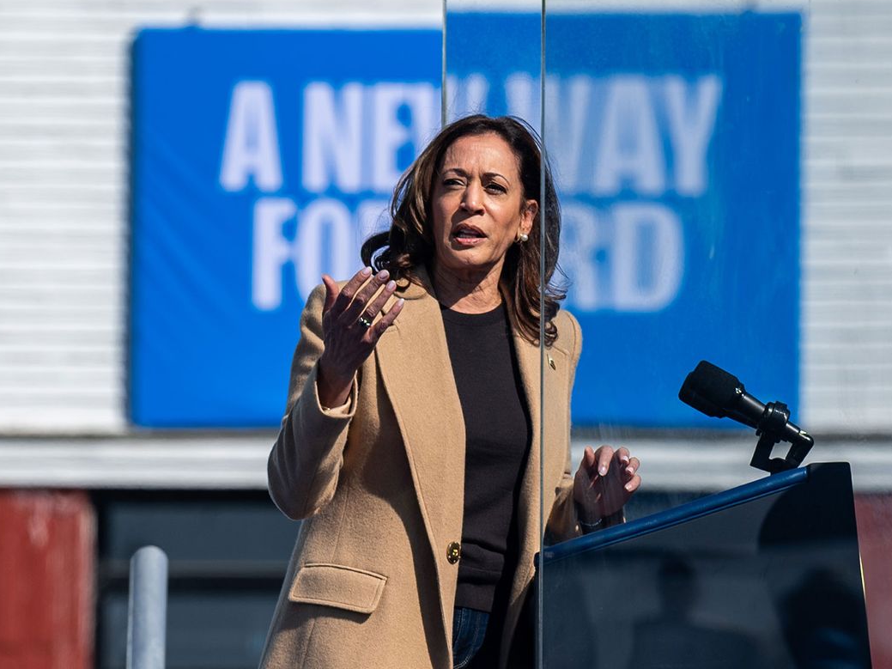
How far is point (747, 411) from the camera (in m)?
9.883
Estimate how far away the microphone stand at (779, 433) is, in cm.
984.7
